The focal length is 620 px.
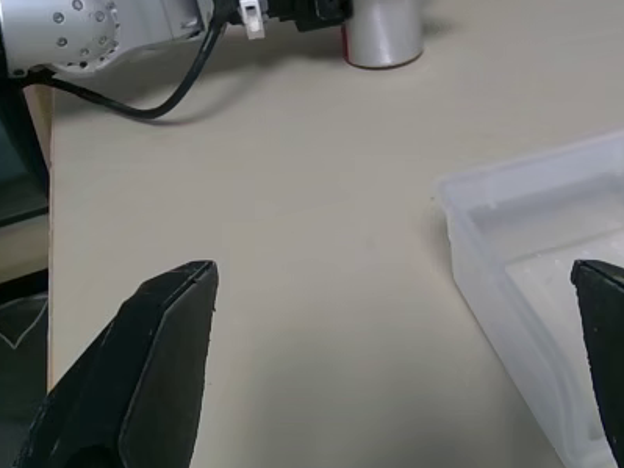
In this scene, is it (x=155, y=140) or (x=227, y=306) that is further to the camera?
(x=155, y=140)

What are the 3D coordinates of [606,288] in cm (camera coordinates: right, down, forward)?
(5.3, 1.0, 10.9)

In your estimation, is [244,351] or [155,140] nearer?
[244,351]

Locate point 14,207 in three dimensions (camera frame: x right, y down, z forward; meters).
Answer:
(-0.638, -0.056, 1.354)

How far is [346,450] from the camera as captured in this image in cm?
20.5

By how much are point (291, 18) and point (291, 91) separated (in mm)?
50

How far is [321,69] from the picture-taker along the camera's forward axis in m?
0.434

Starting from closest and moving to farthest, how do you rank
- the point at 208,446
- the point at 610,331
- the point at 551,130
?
the point at 610,331 < the point at 208,446 < the point at 551,130

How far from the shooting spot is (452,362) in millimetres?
227

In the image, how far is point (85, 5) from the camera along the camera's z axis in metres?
0.343

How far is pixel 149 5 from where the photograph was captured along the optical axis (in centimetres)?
35.8

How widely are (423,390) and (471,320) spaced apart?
3.9cm

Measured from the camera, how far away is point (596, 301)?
0.369ft

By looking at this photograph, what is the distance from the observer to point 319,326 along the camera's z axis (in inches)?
9.88

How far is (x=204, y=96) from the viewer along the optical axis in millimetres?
429

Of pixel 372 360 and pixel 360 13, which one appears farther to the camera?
pixel 360 13

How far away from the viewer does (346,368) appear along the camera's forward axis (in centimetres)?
23.2

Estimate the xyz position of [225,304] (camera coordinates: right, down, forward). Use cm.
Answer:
(-3.7, 3.1, 26.9)

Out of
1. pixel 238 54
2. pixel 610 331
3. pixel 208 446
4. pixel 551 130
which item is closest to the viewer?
pixel 610 331

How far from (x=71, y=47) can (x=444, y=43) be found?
24.5 centimetres

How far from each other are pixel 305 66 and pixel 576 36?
0.614 ft

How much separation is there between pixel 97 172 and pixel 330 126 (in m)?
0.140

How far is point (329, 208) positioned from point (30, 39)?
186mm
